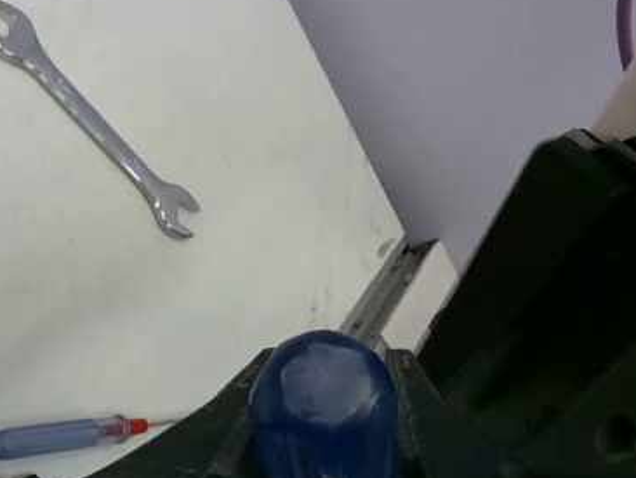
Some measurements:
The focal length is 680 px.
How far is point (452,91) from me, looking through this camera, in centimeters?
67.5 cm

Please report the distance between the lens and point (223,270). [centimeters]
47.6 cm

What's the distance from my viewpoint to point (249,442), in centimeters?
9.7 cm

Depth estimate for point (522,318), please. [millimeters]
159 mm

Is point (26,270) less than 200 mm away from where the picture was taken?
No

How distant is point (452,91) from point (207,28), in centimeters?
25.6 cm

